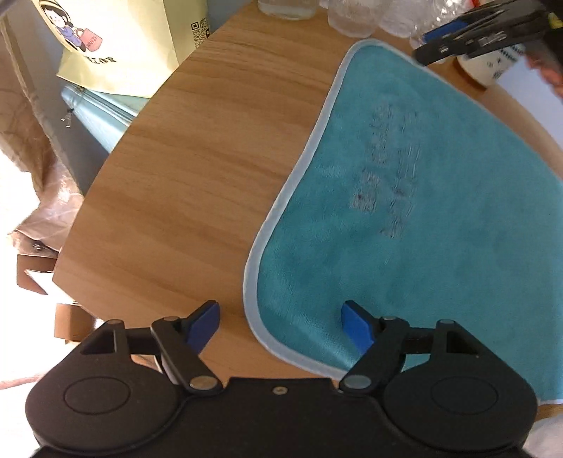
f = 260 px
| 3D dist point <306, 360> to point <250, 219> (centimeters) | 10 |
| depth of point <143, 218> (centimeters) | 18 |
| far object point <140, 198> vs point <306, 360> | point <140, 198> |
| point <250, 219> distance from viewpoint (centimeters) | 19 |
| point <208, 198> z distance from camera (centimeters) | 19 |
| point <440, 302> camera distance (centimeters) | 18 |
